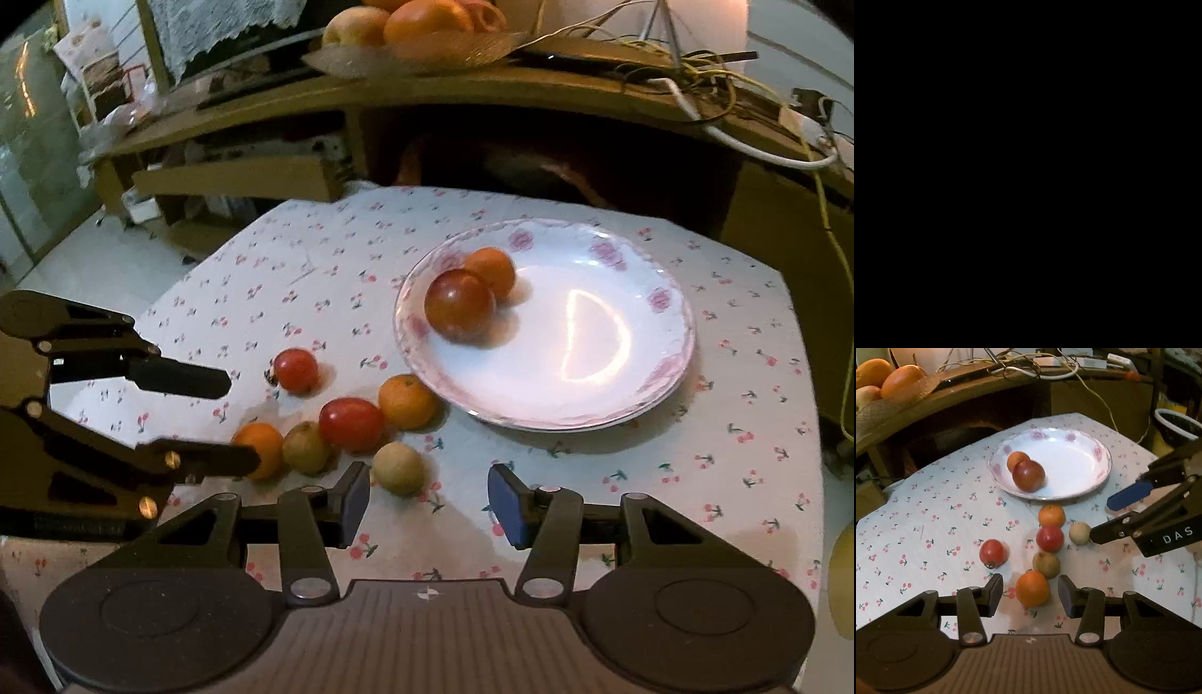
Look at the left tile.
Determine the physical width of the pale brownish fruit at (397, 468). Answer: Around 1.1 inches, I'd say.
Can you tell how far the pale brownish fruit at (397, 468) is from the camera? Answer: Roughly 7.3 inches from the viewpoint.
